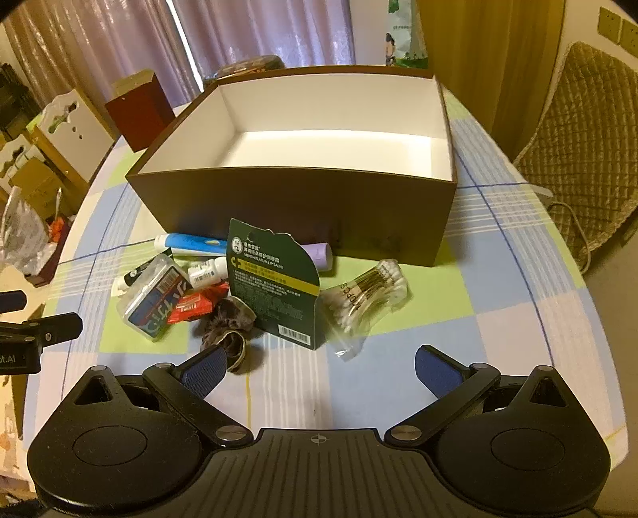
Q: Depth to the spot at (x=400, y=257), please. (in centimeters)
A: approximately 30cm
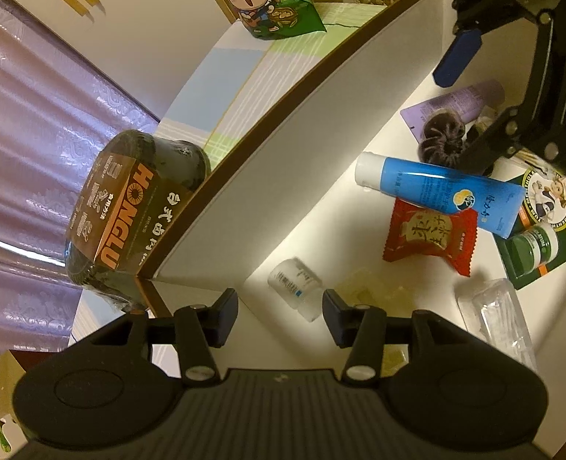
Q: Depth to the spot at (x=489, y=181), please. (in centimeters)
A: approximately 16cm
